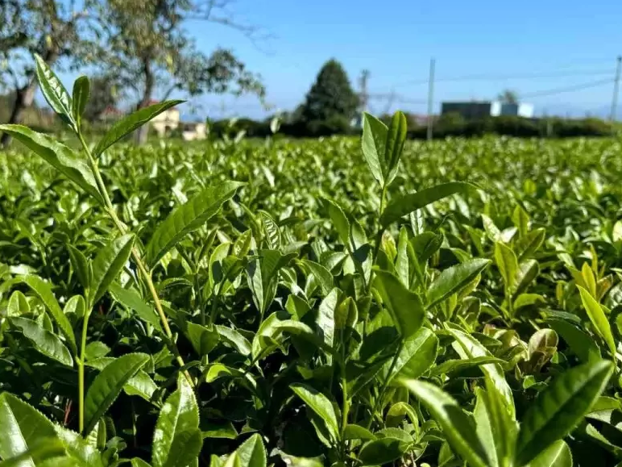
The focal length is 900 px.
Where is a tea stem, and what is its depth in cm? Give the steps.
Location: (137, 258)
Opposite edges: (79, 131), (193, 385)
Size in pixels = √((193 - 79)² + (385 - 131)²) = 278 px
Actual size ≈ 21.3 cm
Depth = focal length × actual size / size in pixels = 900 × 21.3 / 278 = 69.0 cm
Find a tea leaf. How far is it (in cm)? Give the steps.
Location: (560, 408)
Opposite edges: (514, 463), (604, 361)
Size in pixels = √((604 - 514)² + (463 - 361)²) = 136 px
Actual size ≈ 7.2 cm
Depth = focal length × actual size / size in pixels = 900 × 7.2 / 136 = 47.6 cm
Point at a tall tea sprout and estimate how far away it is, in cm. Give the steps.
Location: (97, 189)
Opposite edges: (39, 58), (189, 381)
Size in pixels = √((189 - 39)² + (381 - 58)²) = 356 px
Actual size ≈ 27.2 cm
Depth = focal length × actual size / size in pixels = 900 × 27.2 / 356 = 68.8 cm
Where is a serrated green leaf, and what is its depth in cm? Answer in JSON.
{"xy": [458, 433], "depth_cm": 45.6}
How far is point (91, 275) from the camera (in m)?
0.625
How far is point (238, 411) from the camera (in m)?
0.703
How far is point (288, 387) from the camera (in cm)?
69.2
